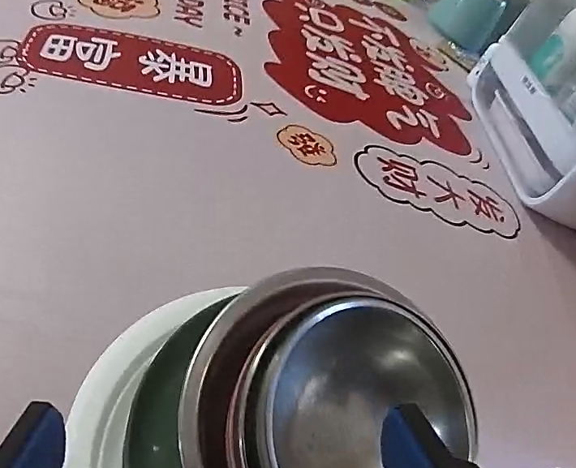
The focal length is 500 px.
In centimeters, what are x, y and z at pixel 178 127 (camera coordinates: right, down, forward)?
(-8.8, -8.8, 39.8)

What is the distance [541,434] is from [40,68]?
53.4 cm

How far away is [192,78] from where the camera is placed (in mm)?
449

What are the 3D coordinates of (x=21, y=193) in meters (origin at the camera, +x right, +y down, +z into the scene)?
(-0.176, -0.030, 0.299)

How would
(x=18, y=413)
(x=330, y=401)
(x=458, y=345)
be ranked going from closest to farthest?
(x=330, y=401) → (x=18, y=413) → (x=458, y=345)

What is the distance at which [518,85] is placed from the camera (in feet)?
1.859

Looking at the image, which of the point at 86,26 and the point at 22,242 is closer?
the point at 22,242

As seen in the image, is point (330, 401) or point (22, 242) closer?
point (330, 401)

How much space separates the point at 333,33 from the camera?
63.4 centimetres

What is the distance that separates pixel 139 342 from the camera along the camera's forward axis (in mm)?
251

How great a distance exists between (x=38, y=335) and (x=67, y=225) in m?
0.081

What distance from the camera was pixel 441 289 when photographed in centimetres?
41.1

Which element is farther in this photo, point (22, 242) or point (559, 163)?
point (559, 163)

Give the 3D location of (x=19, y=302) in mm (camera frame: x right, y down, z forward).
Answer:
(-153, 37, 255)

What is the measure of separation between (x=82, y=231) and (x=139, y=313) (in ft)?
0.223

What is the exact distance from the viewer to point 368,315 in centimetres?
21.0

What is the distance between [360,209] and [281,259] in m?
0.106

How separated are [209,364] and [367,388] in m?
0.066

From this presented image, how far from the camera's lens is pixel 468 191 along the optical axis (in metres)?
0.529

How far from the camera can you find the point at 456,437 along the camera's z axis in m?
0.207

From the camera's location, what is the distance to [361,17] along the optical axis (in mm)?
723

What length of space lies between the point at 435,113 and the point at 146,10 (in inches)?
14.56

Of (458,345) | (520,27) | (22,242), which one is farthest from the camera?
(520,27)
